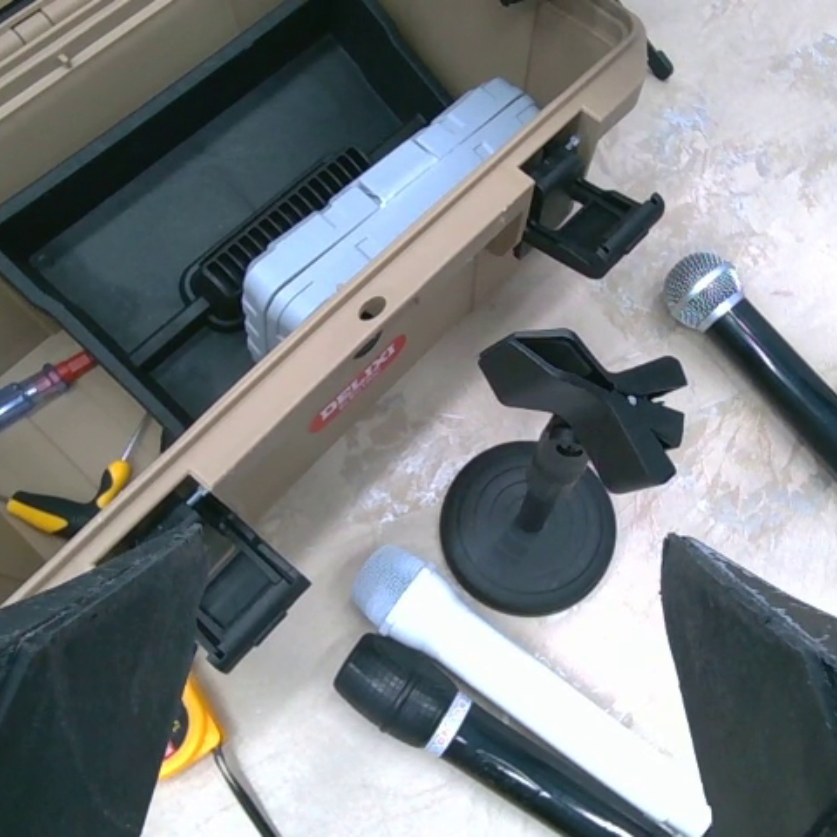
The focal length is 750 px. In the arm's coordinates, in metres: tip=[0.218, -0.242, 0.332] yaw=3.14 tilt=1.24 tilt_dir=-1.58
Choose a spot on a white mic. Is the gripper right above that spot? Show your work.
White mic: pixel (405, 597)
Going straight down, the gripper lands at: (449, 671)
Offset right in the image ≈ -0.025 m
Offset up in the image ≈ 0.038 m
Image right, in the arm's axes = (cos(yaw), sin(yaw)) = (cos(3.14), sin(3.14)) = (-1.000, 0.002)
Image up, in the arm's axes = (-sin(yaw), cos(yaw)) = (-0.002, -1.000)
Move = offset right * image right + offset up * image up = -0.025 * (-1.000, 0.002) + 0.038 * (-0.002, -1.000) = (0.025, -0.038) m
New position = tip + move = (0.218, -0.242) + (0.025, -0.038) = (0.243, -0.280) m
Length of the move = sqrt(0.025^2 + (-0.038)^2) = 0.045 m
Lined up (within 0.02 m)? 0.045 >= 0.02, so no
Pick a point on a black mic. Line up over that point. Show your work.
Black mic: pixel (707, 304)
Going straight down, the gripper lands at: (449, 671)
Offset right in the image ≈ 0.167 m
Offset up in the image ≈ 0.229 m
Image right, in the arm's axes = (cos(yaw), sin(yaw)) = (cos(3.14), sin(3.14)) = (-1.000, 0.002)
Image up, in the arm's axes = (-sin(yaw), cos(yaw)) = (-0.002, -1.000)
Move = offset right * image right + offset up * image up = 0.167 * (-1.000, 0.002) + 0.229 * (-0.002, -1.000) = (-0.167, -0.229) m
New position = tip + move = (0.218, -0.242) + (-0.167, -0.229) = (0.051, -0.471) m
Length of the move = sqrt((-0.167)^2 + (-0.229)^2) = 0.283 m
Lined up before the move (within 0.02 m)? 0.283 >= 0.02, so no
